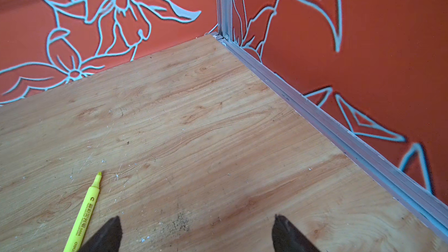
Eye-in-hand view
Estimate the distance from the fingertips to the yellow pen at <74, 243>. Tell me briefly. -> The gap is 21.1 centimeters.
